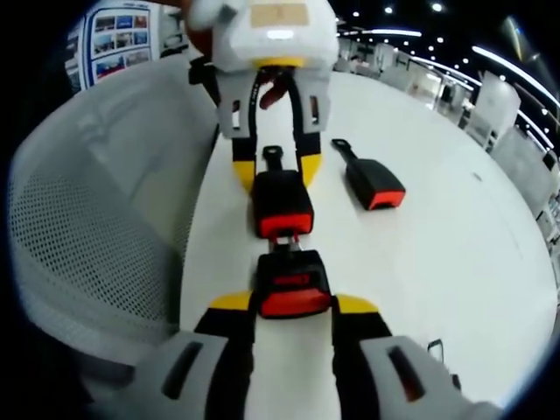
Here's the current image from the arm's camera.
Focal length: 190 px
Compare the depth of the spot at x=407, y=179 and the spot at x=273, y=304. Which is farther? the spot at x=407, y=179
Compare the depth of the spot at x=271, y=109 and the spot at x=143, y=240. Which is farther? the spot at x=271, y=109
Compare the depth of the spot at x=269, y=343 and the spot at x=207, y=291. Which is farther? the spot at x=207, y=291
